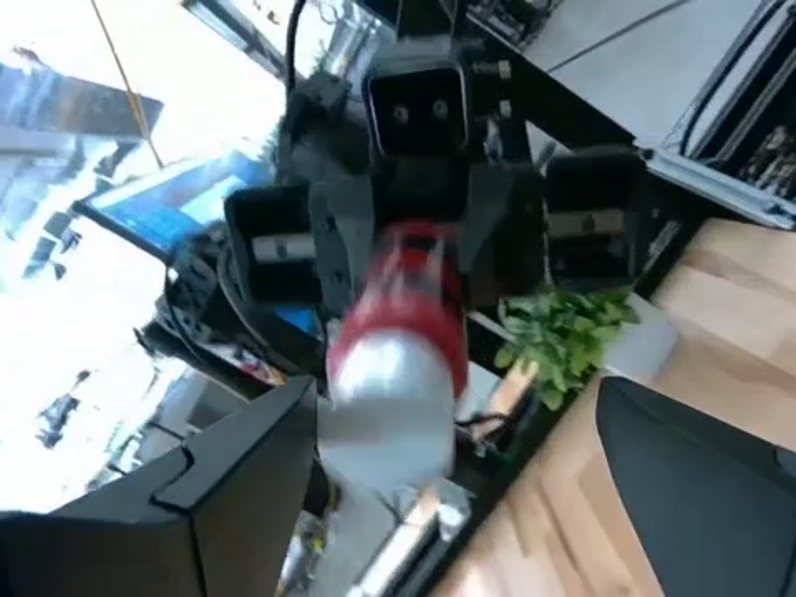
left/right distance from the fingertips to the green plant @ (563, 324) 11.1 centimeters right.
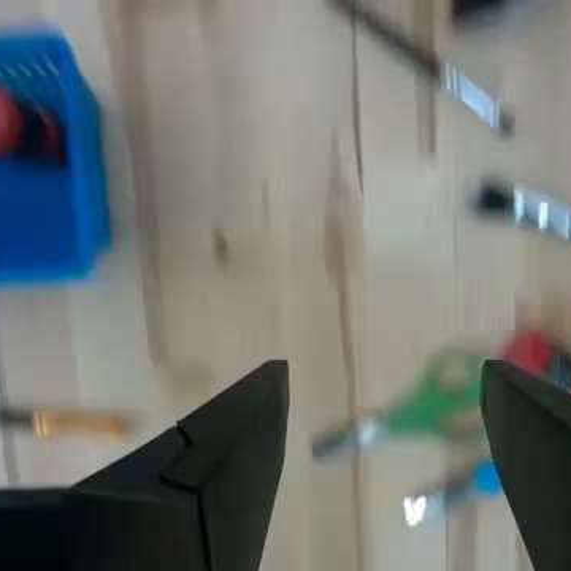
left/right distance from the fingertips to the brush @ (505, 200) 8.1 centimeters right.
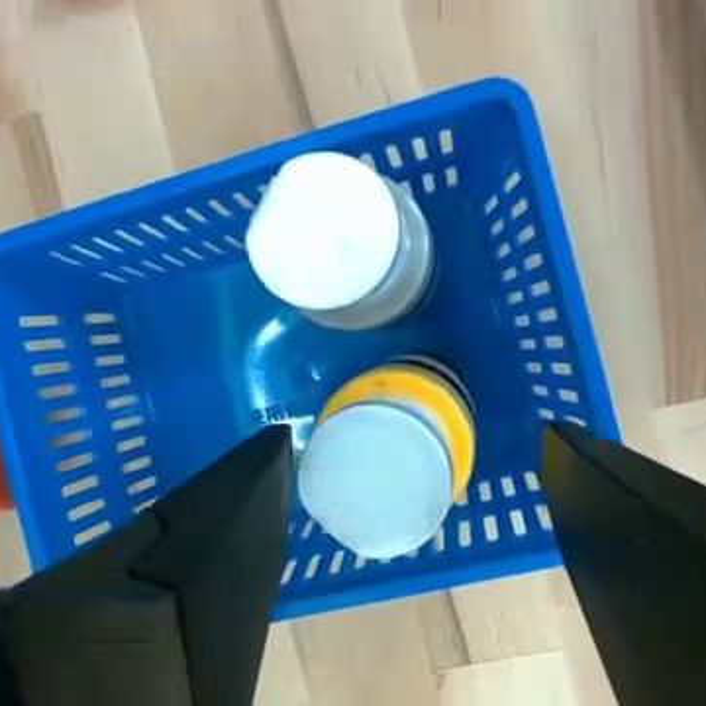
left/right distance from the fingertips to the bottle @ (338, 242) 1.6 centimeters left.
